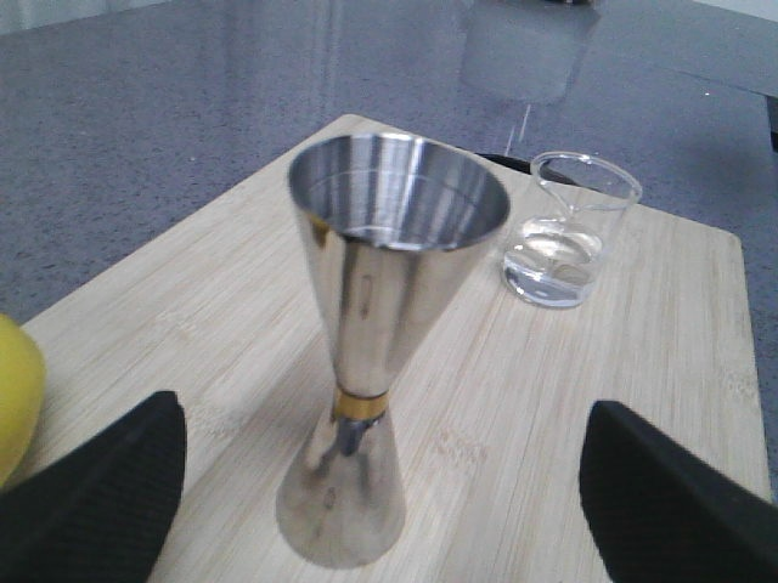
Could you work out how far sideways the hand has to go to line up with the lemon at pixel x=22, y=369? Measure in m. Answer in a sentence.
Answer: The left/right displacement of the lemon at pixel x=22, y=369 relative to the tool tip is 0.101 metres left.
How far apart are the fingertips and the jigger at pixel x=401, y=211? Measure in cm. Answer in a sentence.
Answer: The distance from the fingertips to the jigger at pixel x=401, y=211 is 5.2 centimetres.
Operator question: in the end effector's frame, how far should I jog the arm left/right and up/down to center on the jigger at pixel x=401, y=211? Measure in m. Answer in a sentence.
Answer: It's 0.004 metres right and 0.035 metres up in the gripper's frame.
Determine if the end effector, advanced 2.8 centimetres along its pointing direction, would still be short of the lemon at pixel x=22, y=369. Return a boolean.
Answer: true
